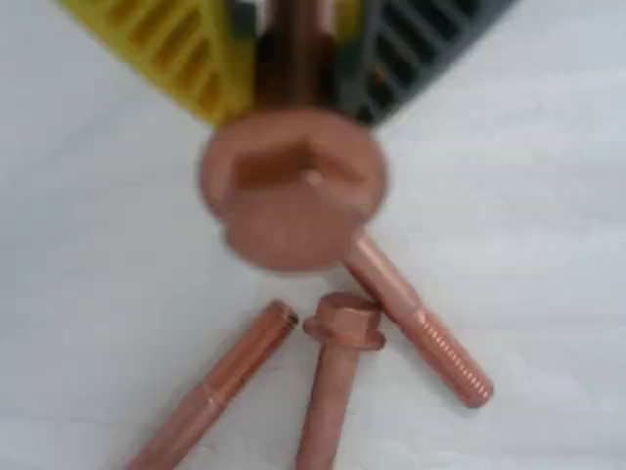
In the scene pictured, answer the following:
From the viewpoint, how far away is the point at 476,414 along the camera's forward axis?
22.0cm

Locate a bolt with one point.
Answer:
[291,191]

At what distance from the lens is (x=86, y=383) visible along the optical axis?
229 millimetres

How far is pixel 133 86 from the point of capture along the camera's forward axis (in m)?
0.257

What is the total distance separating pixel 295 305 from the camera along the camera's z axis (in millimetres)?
232

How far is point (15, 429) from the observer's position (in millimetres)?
226

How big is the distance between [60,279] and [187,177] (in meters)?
0.087

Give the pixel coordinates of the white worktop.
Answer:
(548, 245)

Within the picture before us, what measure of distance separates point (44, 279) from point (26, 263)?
14 mm

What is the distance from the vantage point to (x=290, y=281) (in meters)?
0.234

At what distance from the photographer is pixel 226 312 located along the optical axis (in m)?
0.234

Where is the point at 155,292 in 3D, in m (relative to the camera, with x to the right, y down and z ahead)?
(-0.078, 0.033, 0.237)

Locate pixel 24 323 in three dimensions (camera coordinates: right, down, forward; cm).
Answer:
(-14.7, 5.0, 23.6)

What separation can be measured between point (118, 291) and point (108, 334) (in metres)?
0.023

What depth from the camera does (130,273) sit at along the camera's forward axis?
0.785 feet

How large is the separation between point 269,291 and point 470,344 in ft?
0.347
